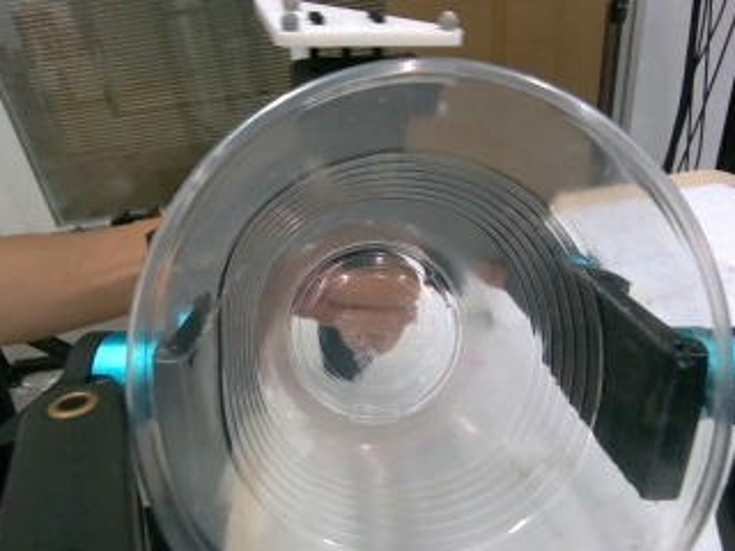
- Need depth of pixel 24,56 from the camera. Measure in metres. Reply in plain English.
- The estimated depth of pixel 24,56 from the camera is 1.841m.
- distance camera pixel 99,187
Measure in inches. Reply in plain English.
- From where the picture was taken, pixel 99,187 is about 83.9in away.
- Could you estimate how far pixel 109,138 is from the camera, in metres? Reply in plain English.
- Seen from the camera, pixel 109,138 lies at a depth of 2.042m.
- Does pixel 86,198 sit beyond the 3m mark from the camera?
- Nope
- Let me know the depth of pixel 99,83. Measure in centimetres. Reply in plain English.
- From the lens, pixel 99,83 is about 193.8cm away.
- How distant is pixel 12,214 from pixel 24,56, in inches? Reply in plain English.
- Taking depth into account, pixel 24,56 and pixel 12,214 are 27.2in apart.
